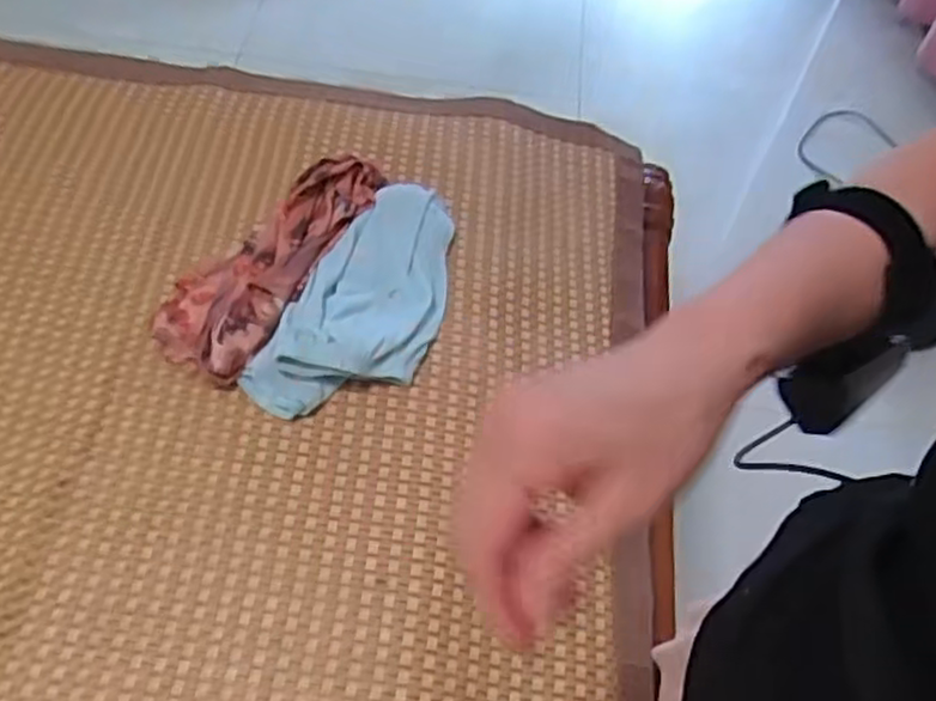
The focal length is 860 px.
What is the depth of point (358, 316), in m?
0.825
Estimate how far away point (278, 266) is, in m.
0.828
